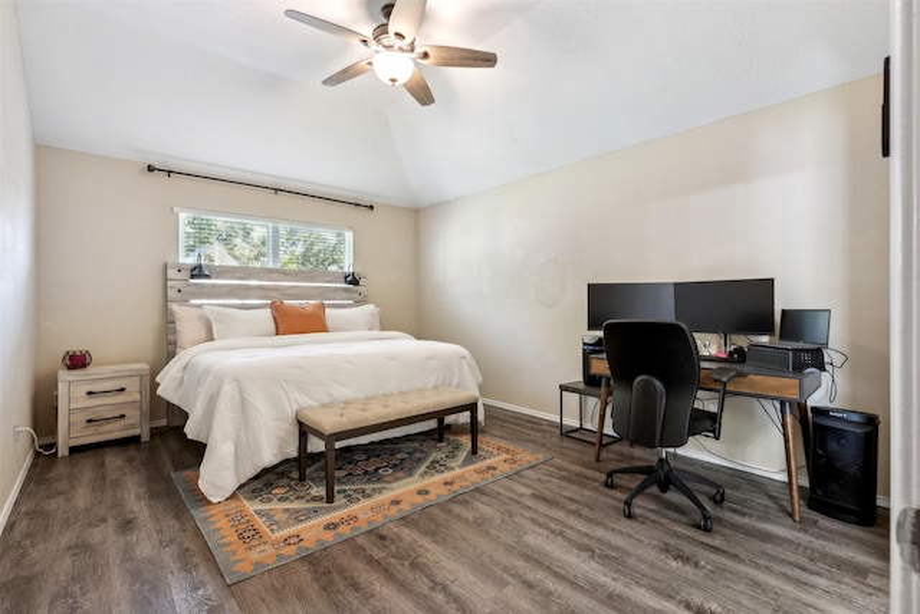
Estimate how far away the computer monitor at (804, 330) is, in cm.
257.6
